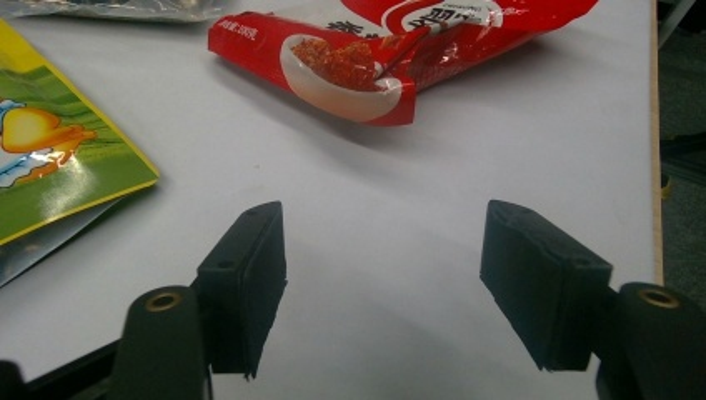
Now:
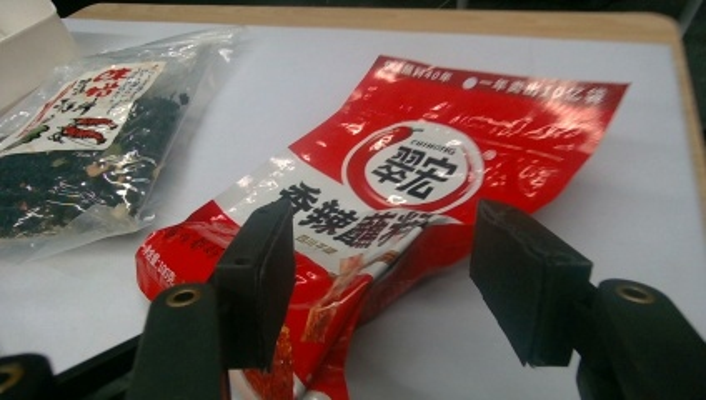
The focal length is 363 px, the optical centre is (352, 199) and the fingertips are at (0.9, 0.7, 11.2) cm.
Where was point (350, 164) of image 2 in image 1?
[389, 16]
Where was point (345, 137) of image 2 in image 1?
[384, 1]
